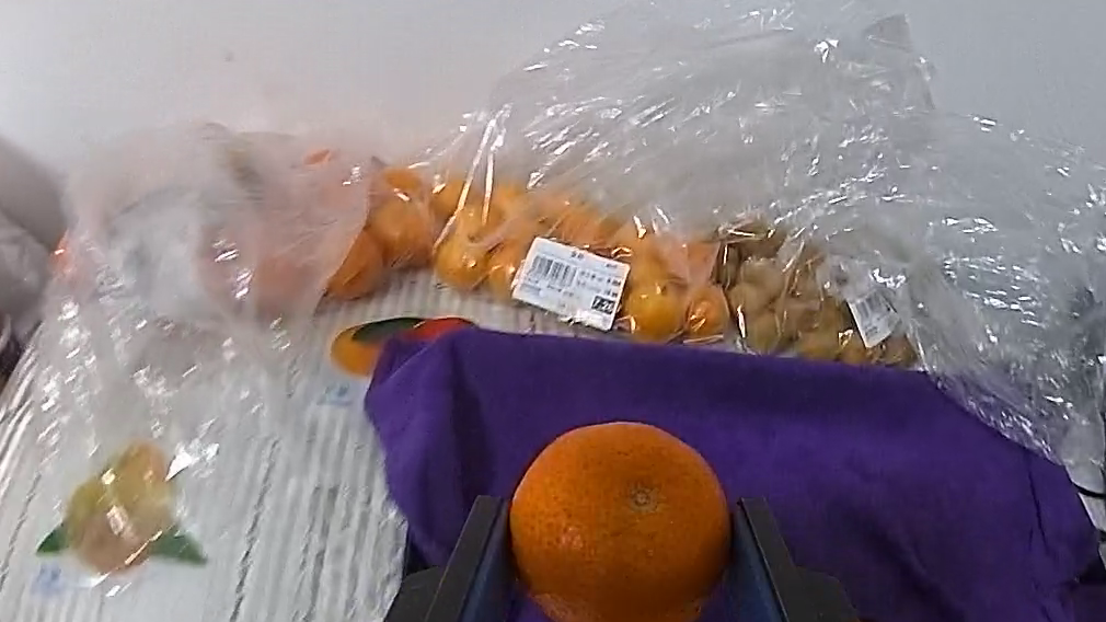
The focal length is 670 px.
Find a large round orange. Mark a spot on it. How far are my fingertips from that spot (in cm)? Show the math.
Where the fingertips would meet: at (618, 518), depth ≈ 13.1 cm
Large round orange: at (621, 510), depth ≈ 10.9 cm
Ahead = object depth − fingertip depth = 10.9 − 13.1 = -2.2 cm
Right of the fingertips ≈ 0.1 cm
Down from the fingertips ≈ -0.7 cm
Total distance = √(ahead² + right² + down²) = √((-2.2)² + 0.1² + (-0.7)²) = 2.3 cm
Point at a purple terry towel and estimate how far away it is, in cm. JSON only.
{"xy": [956, 540], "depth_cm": 30.3}
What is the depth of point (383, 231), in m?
0.371
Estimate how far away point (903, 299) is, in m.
0.357
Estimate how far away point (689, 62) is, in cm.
35.7
